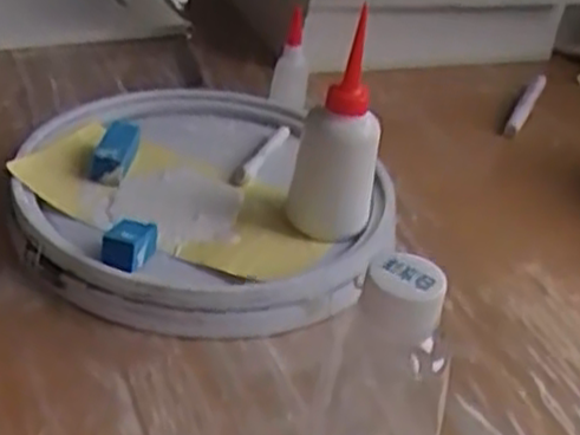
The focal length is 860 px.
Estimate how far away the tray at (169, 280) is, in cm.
68.2
